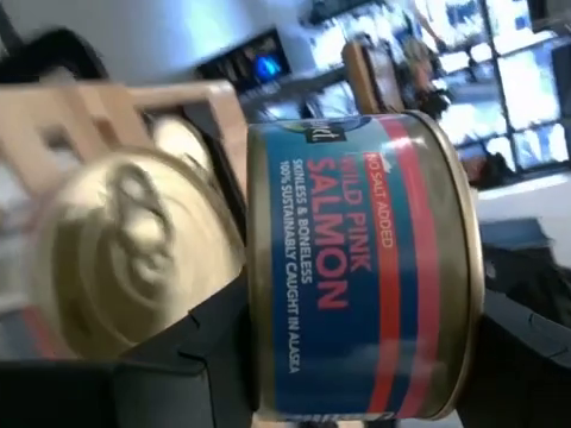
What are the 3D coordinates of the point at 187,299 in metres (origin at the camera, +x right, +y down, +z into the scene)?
(-0.035, 0.031, 0.142)

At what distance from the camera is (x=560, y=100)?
3447 millimetres

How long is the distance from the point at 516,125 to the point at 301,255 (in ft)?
13.282

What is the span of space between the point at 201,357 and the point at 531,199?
176.81 inches

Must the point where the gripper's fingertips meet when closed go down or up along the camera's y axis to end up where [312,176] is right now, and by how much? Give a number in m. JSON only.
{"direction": "up", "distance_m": 0.027}

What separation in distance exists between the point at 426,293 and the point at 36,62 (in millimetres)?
399

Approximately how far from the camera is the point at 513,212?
3827 mm

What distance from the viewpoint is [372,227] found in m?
0.072

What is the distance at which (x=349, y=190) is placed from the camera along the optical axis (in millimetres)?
74

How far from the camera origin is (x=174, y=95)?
47.2cm

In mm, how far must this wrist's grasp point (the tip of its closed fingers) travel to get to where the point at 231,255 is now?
73

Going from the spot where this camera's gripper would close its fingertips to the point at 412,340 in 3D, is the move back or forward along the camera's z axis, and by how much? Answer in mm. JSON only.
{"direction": "back", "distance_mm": 36}

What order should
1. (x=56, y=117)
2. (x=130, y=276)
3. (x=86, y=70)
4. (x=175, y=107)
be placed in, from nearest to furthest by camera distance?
(x=130, y=276) → (x=56, y=117) → (x=86, y=70) → (x=175, y=107)

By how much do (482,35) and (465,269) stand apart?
3.994 metres

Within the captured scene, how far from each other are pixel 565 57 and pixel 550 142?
82.6 cm

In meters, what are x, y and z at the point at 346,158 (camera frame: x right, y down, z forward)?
(0.013, -0.011, 0.078)

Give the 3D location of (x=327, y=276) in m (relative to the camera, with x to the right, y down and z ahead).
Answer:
(0.008, 0.011, 0.070)

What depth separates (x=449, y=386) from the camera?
7.7 centimetres

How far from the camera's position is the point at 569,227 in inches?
144.00

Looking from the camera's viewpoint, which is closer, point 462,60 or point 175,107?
point 175,107

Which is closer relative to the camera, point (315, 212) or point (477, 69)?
point (315, 212)

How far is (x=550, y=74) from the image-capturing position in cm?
328.0

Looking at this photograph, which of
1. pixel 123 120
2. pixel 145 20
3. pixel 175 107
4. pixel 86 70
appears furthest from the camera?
pixel 145 20

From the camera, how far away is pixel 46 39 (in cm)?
34.6

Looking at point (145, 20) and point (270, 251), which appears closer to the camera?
point (270, 251)

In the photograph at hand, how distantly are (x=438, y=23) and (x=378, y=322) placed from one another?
13.007ft

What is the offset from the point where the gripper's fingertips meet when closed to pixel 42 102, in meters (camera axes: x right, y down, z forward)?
(-0.109, -0.062, 0.043)
